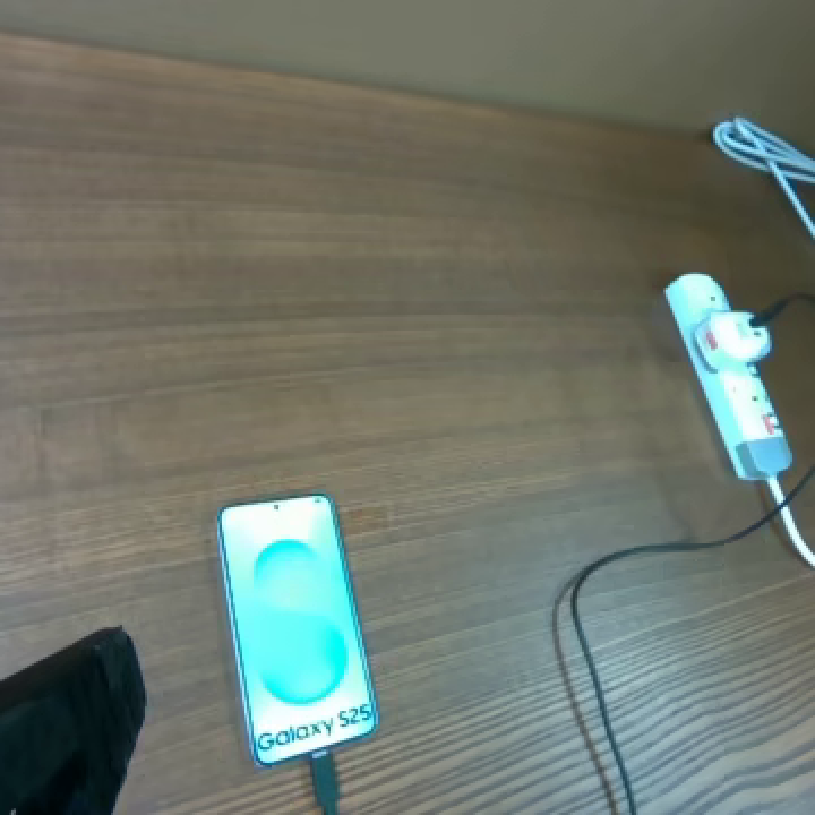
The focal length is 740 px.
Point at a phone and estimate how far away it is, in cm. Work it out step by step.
Location: (309, 693)
Endpoints: (277, 501), (316, 751)
Size in pixels = √((316 - 277)² + (751 - 501)²) = 253 px
Actual size ≈ 14.4 cm
Depth = focal length · actual size / size in pixels = 740 · 14.4 / 253 = 42.1 cm
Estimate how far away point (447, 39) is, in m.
0.625
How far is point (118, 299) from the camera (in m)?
0.458
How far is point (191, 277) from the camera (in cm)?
48.7
